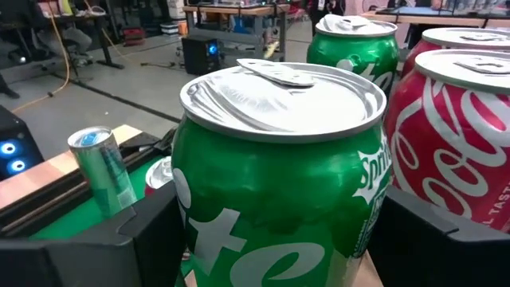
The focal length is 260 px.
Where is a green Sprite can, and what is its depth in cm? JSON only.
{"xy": [282, 159], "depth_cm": 6.0}
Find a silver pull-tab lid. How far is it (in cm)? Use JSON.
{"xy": [269, 70], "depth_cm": 8.1}
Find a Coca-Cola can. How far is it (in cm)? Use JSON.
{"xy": [447, 120], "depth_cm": 9.9}
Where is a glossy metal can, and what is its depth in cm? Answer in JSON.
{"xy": [92, 143], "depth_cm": 32.1}
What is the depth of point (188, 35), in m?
3.350
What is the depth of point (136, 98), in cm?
282.6
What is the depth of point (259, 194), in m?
0.061
